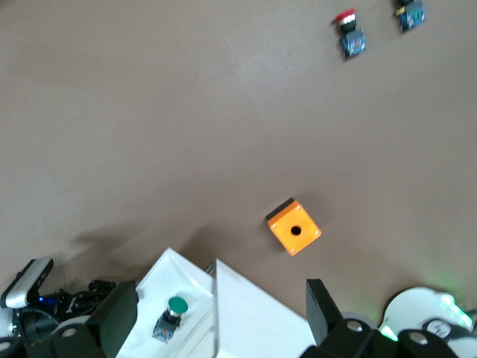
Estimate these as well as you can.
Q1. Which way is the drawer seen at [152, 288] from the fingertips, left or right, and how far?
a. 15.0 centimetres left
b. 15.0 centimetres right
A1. a.

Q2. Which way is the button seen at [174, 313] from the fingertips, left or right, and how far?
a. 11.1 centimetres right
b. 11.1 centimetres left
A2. b.

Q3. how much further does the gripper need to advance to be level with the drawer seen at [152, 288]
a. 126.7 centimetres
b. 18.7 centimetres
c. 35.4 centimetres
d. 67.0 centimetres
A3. c.

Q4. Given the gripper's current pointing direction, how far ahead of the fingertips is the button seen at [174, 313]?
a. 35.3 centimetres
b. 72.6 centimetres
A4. a.

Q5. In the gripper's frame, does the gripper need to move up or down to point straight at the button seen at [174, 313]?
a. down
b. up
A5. a.

